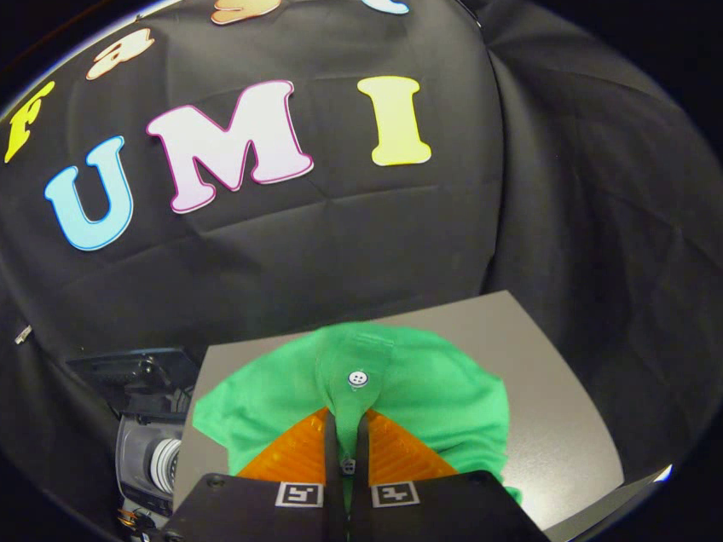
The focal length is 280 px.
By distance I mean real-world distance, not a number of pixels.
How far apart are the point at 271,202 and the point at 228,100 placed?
327 millimetres

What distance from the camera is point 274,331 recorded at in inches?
31.47

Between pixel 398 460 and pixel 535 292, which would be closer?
pixel 398 460

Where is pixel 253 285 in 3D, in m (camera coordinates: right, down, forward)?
(-0.290, 0.040, 0.714)

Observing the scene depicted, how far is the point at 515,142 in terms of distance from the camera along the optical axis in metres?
0.625

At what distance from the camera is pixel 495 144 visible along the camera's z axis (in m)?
0.680

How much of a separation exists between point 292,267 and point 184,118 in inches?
21.09

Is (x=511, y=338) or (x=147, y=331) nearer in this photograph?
(x=511, y=338)

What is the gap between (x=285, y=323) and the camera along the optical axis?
797 mm

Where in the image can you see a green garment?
[428,393]

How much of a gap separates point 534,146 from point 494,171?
172mm

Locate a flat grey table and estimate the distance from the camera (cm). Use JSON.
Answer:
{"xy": [563, 402], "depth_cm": 19.0}

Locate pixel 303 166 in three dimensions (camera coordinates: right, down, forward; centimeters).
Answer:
(-13.3, -28.7, 61.4)

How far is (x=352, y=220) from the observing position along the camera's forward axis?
2.334ft

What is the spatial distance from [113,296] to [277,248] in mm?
542

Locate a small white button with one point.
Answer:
[357, 378]

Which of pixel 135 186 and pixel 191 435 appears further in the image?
pixel 135 186

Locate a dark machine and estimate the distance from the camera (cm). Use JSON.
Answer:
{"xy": [147, 419], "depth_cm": 39.4}

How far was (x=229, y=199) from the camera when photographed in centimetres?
59.7

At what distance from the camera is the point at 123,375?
12.06 inches

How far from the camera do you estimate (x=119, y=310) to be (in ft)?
1.969
